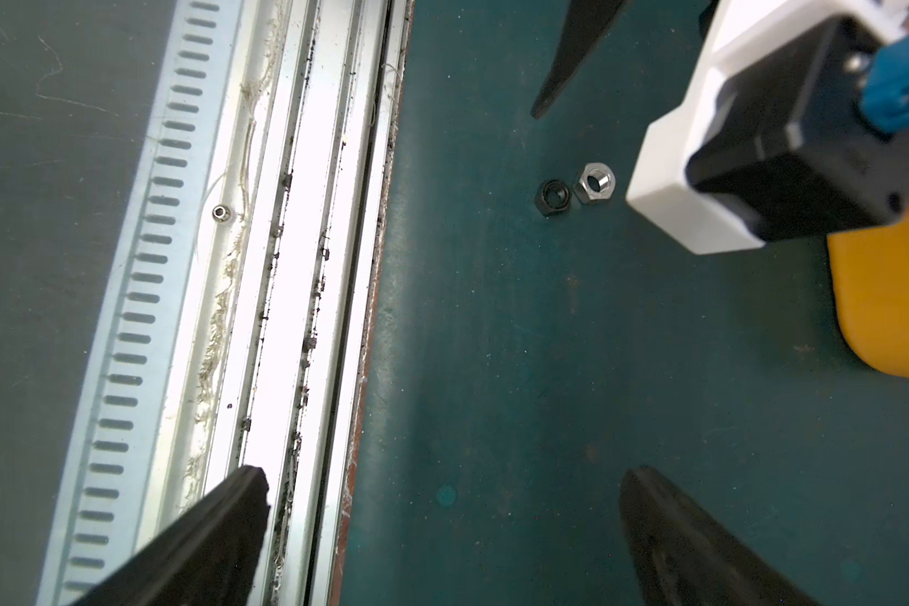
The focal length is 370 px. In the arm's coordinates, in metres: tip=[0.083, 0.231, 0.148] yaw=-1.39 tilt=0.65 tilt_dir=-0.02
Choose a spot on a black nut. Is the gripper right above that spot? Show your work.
Black nut: at (553, 193)
Where the gripper would land: (407, 407)
Offset right in the image ≈ 0.098 m
Offset up in the image ≈ 0.134 m
Image right, in the arm's axes = (cos(yaw), sin(yaw)) = (cos(-1.39), sin(-1.39)) = (0.180, -0.984)
Image up, in the arm's axes = (-sin(yaw), cos(yaw)) = (0.984, 0.180)
Move = offset right × image right + offset up × image up = 0.098 × (0.180, -0.984) + 0.134 × (0.984, 0.180) = (0.149, -0.072) m
Target = tip + move = (0.083, 0.231) + (0.149, -0.072) = (0.232, 0.159) m
Distance to move = √(0.149² + (-0.072)²) = 0.165 m
Lined up (within 0.02 m)? 0.165 ≥ 0.02, so no
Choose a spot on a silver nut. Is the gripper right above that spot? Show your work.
Silver nut: at (593, 188)
Where the gripper would land: (407, 407)
Offset right in the image ≈ 0.129 m
Offset up in the image ≈ 0.140 m
Image right, in the arm's axes = (cos(yaw), sin(yaw)) = (cos(-1.39), sin(-1.39)) = (0.180, -0.984)
Image up, in the arm's axes = (-sin(yaw), cos(yaw)) = (0.984, 0.180)
Move = offset right × image right + offset up × image up = 0.129 × (0.180, -0.984) + 0.140 × (0.984, 0.180) = (0.161, -0.102) m
Target = tip + move = (0.083, 0.231) + (0.161, -0.102) = (0.244, 0.129) m
Distance to move = √(0.161² + (-0.102)²) = 0.191 m
Lined up (within 0.02 m)? 0.191 ≥ 0.02, so no
